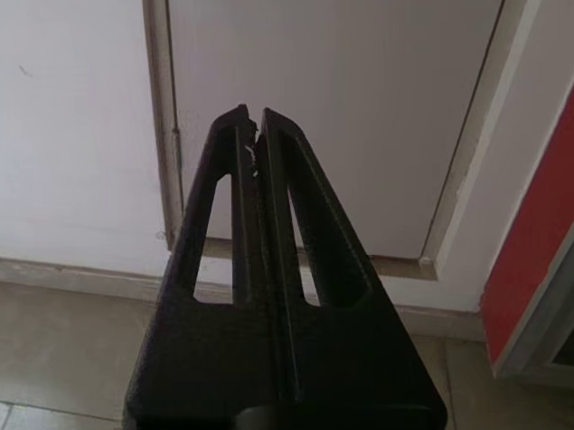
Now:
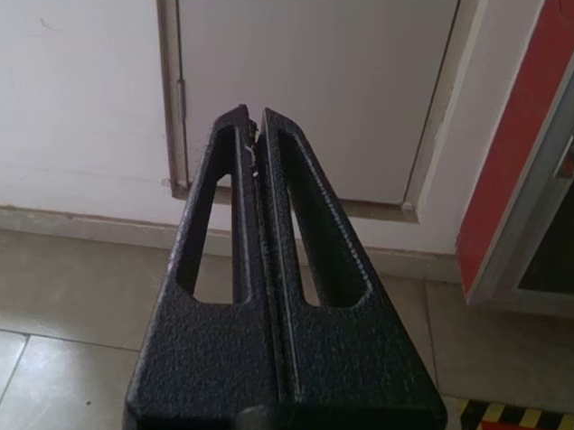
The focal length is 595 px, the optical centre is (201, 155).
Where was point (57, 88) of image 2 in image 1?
[40, 138]
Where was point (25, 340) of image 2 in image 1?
[8, 410]
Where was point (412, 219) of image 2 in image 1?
[430, 275]
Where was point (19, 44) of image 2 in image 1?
out of view
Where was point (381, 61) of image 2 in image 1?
[398, 111]
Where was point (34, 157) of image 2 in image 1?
[18, 207]
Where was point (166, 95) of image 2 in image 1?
[160, 145]
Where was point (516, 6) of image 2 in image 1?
[555, 55]
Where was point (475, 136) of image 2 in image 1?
[504, 192]
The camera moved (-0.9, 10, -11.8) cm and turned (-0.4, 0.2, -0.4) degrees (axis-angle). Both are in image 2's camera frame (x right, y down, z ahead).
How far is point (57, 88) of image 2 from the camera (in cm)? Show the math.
In image 1: (40, 138)
Lens distortion: small
With the camera's turn undone = (40, 138) rotated by (0.4, -0.2, 0.4) degrees = (38, 133)
Parallax in y = 133 - 88 = 45 px
Pixels from centre = 133 - 155 = -22 px
Depth = (focal length × move down - pixels from centre × move ahead) / parallax = (595 × 10 - (-22) × (-11.8)) / 45 = (5950 - 259.6) / 45 = 5690.4 / 45 = 126.5 cm
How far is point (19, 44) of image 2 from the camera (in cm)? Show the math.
In image 1: out of view, so can't triangulate
Depth by eye ≈ 121.3 cm
